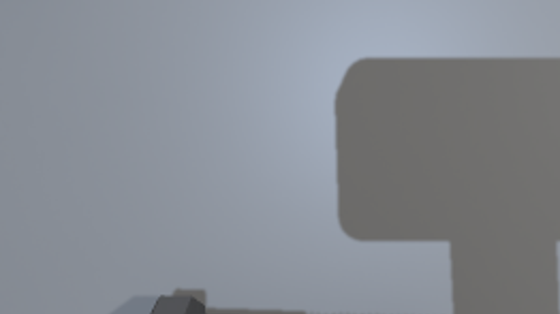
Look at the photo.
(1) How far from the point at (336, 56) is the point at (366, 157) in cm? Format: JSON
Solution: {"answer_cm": 1.7}
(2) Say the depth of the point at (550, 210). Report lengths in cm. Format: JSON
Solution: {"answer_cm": 9.6}
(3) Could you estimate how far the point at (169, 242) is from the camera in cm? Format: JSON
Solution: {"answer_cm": 11.1}
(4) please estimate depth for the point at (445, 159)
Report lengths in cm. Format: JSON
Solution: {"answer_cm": 9.9}
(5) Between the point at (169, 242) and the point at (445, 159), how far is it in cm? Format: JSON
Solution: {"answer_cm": 5.0}
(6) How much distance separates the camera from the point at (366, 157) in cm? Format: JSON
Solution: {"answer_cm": 10.2}
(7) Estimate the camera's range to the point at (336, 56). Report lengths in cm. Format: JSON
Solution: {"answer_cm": 10.3}
